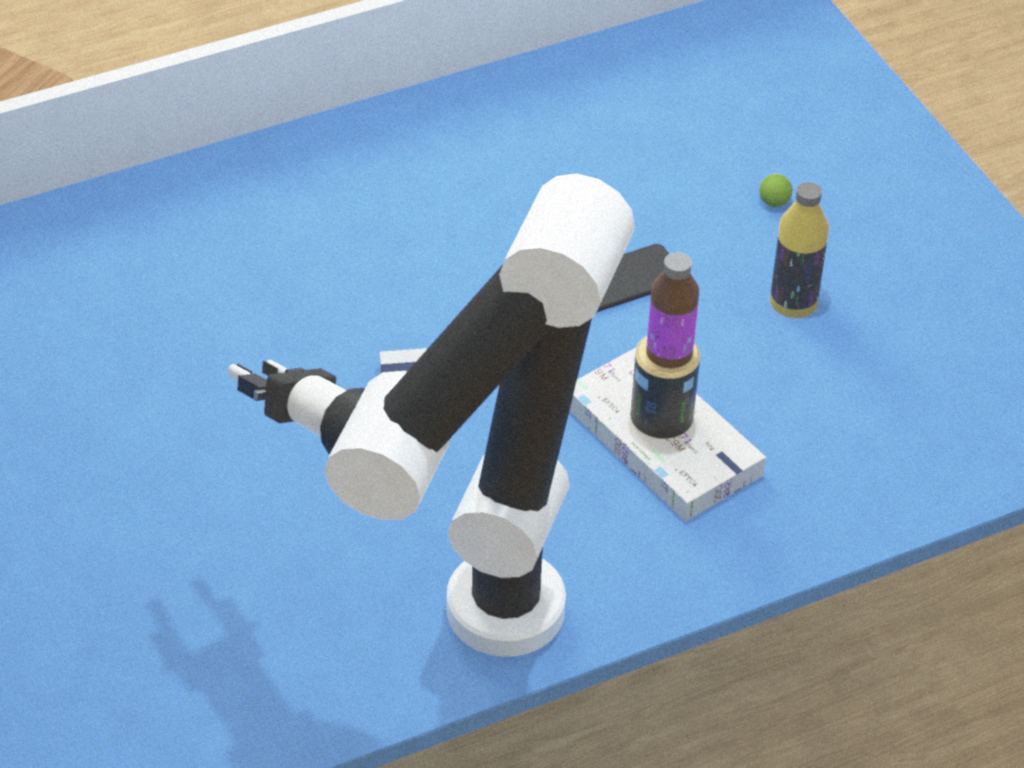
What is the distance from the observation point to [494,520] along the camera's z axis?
2739 millimetres

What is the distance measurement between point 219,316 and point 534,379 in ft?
2.451

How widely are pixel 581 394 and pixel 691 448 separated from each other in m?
0.150

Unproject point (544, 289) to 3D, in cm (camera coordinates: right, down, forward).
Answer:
(3.0, -8.8, 247.8)

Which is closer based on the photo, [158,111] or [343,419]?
[343,419]

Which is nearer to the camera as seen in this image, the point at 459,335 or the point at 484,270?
the point at 459,335

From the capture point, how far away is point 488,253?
10.895 ft

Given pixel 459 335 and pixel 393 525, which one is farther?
pixel 393 525

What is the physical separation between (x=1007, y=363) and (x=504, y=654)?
2.491 ft

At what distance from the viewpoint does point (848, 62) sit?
3593 mm

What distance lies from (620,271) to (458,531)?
2.056 feet

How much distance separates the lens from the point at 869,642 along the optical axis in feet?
12.255

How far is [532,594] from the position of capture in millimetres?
2866

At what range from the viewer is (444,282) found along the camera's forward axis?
10.772 feet

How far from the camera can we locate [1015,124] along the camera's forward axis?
4506 mm

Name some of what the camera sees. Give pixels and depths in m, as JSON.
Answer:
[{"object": "bottle", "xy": [800, 254], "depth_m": 3.177}, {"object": "can", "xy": [663, 395], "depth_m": 3.010}]

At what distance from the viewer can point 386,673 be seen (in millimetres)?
2868

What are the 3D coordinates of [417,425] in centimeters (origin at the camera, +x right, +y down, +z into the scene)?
(-9.0, 4.0, 254.8)
